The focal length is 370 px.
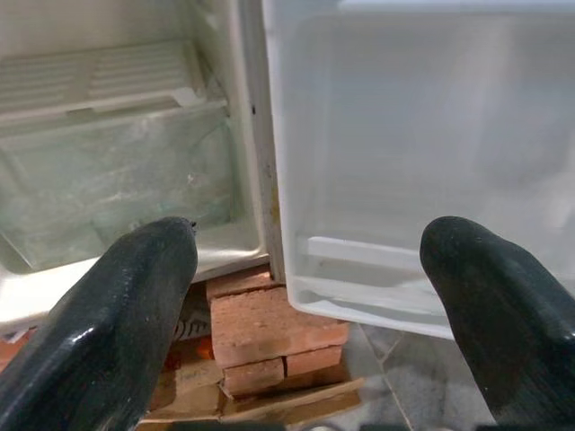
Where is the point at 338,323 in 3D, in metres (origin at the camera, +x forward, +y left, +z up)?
(0.559, -0.073, -0.162)

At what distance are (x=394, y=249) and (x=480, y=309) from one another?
30.7 cm

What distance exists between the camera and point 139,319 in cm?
6.6

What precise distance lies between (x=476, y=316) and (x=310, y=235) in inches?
12.26

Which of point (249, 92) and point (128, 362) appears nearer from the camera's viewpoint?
point (128, 362)

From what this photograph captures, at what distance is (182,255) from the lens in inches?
3.55

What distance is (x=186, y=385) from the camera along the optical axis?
68.3 centimetres

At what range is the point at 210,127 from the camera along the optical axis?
515 millimetres

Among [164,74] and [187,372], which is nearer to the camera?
[164,74]

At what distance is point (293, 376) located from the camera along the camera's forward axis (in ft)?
2.03

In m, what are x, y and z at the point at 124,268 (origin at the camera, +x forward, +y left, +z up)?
(0.067, 0.031, -0.009)

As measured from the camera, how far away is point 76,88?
48.5 cm

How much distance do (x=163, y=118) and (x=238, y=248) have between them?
232mm

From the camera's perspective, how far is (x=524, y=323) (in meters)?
0.06

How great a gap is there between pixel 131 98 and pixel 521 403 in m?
0.50

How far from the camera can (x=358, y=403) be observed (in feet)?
2.15

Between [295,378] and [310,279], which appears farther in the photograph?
[295,378]

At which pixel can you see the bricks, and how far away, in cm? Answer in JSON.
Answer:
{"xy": [269, 329], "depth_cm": 55.6}
